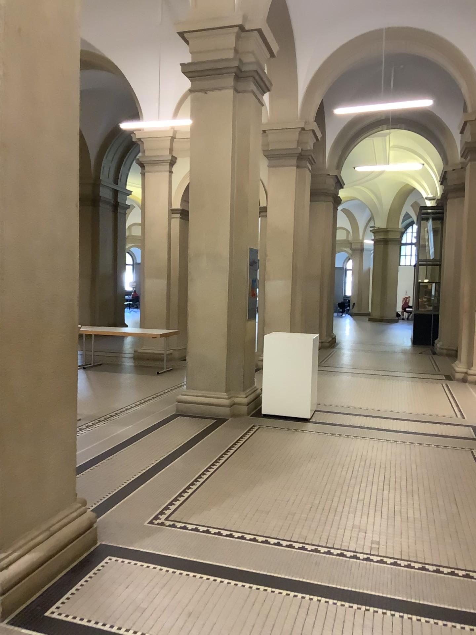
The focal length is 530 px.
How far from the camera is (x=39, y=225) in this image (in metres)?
2.70

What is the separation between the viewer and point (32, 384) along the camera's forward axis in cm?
270

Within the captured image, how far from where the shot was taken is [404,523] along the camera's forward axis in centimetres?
354

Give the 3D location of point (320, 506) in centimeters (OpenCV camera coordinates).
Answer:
(59, 140, 378)

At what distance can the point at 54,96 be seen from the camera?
2.77 m

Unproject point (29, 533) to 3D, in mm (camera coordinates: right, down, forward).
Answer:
(-1055, 1134, 2682)

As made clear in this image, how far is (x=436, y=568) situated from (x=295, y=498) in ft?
3.78

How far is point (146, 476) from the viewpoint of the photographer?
165 inches

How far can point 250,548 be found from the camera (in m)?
3.16

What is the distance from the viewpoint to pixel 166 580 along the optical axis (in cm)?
280

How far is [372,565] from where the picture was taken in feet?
9.81

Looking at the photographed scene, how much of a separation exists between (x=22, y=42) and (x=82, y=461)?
319 centimetres

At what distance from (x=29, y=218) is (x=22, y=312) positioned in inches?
18.5

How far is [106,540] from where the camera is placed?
3.20m

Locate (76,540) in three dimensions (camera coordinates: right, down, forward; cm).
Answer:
(-91, 131, 299)
